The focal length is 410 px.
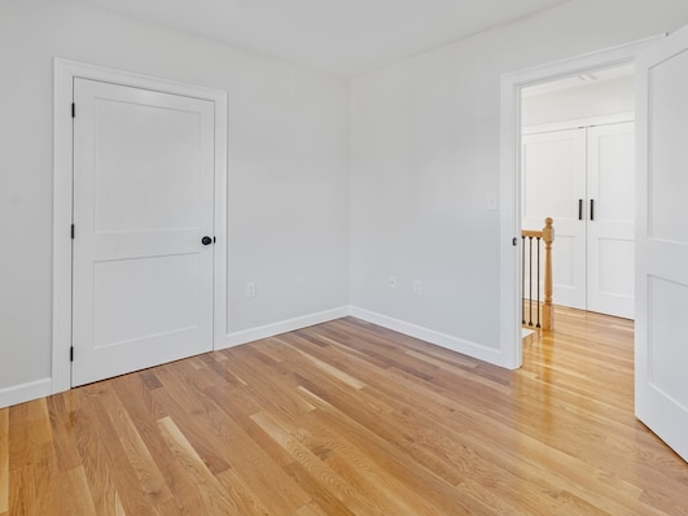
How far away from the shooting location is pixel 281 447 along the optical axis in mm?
2012

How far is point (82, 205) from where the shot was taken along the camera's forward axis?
274cm

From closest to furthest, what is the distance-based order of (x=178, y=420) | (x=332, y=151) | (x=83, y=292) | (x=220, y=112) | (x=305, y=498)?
(x=305, y=498) → (x=178, y=420) → (x=83, y=292) → (x=220, y=112) → (x=332, y=151)

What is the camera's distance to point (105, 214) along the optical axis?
284 cm

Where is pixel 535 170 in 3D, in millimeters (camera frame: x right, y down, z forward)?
(2342, -1064, 4938)

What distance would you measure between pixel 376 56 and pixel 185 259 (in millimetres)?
2345

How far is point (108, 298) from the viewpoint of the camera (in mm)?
2886

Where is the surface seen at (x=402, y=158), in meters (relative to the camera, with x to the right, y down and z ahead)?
(0.54, -0.91, 3.76)

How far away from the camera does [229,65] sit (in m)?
3.37

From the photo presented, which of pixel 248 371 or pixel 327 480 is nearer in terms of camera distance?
pixel 327 480

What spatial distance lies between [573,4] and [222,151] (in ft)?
8.63

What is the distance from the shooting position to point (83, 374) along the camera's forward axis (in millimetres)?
2785

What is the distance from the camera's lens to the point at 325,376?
2.86 meters

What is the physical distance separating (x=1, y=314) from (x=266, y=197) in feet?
6.48

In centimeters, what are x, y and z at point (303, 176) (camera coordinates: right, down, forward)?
(-38, -77, 395)

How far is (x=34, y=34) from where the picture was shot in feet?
8.33

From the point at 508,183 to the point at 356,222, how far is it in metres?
1.76

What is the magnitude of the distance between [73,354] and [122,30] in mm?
2176

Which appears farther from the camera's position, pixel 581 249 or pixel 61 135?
pixel 581 249

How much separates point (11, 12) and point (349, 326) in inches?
129

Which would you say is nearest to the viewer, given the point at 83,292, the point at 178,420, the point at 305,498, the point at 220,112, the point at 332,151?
the point at 305,498

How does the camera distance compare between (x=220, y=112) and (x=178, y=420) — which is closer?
(x=178, y=420)

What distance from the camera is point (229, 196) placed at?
11.3 ft
